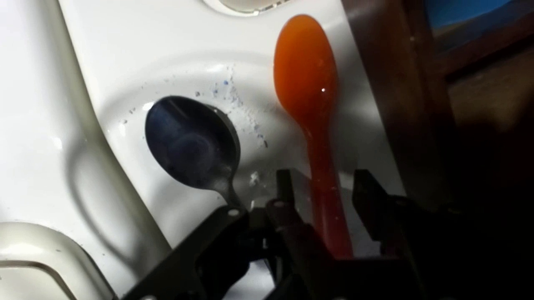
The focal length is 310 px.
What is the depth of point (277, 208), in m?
0.12
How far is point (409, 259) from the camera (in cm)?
8.9
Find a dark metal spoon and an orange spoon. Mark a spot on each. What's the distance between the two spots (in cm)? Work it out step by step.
Dark metal spoon: at (190, 130), depth ≈ 14.3 cm
Orange spoon: at (305, 63), depth ≈ 15.1 cm
Gap across the image ≈ 6.4 cm
Depth gap = 15.1 - 14.3 = 0.8 cm
Distance = √(gap across the image² + depth gap²) = √(6.4² + 0.8²) = 6.4 cm
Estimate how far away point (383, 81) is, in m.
0.15
